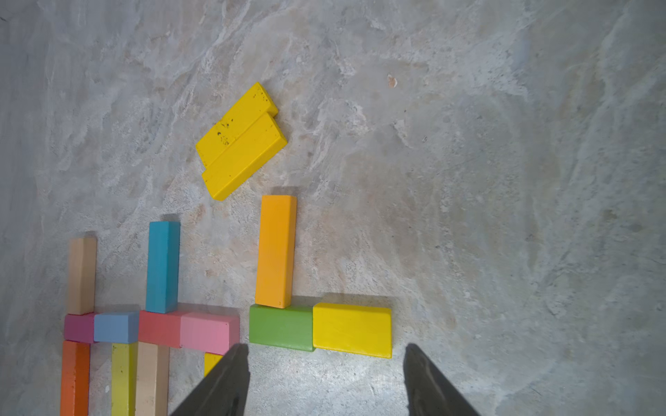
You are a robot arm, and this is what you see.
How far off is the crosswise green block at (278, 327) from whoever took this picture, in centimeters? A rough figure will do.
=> Looks like 20 cm.
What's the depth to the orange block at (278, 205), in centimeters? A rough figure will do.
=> I'd say 21 cm.
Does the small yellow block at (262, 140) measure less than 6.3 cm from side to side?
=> Yes.
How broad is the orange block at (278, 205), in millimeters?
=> I'd say 32 mm.
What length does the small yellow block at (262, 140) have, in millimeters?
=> I'd guess 91 mm.
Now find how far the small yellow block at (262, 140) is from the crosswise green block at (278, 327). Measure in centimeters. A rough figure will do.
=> approx 15 cm
